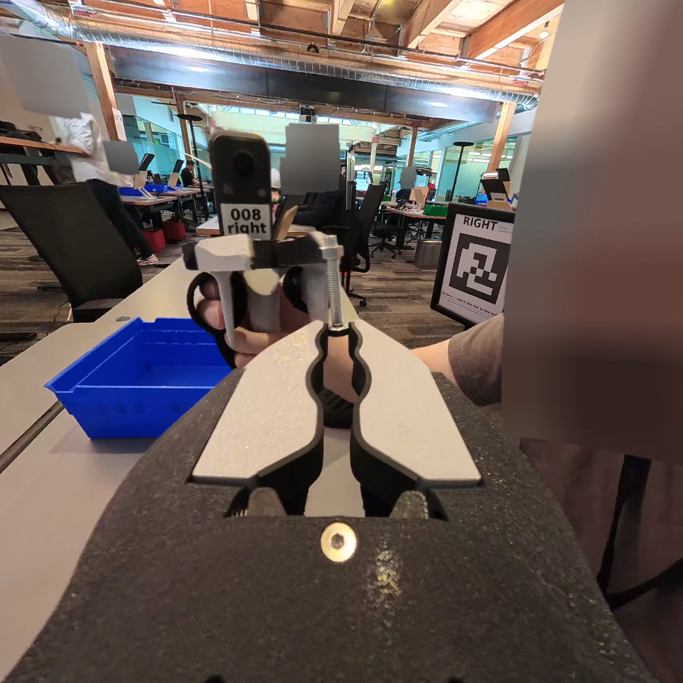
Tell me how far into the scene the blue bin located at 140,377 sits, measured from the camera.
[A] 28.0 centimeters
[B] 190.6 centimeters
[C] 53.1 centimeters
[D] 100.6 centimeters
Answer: [C]
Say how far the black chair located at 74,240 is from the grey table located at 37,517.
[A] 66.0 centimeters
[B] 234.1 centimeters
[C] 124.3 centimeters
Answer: [C]
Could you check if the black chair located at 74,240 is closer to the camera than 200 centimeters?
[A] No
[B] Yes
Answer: [B]
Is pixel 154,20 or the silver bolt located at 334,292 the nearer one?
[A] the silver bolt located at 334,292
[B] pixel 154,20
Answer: [A]
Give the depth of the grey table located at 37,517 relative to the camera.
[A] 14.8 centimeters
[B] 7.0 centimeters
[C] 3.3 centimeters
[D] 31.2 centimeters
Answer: [D]
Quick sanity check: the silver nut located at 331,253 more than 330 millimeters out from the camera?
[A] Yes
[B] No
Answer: [B]
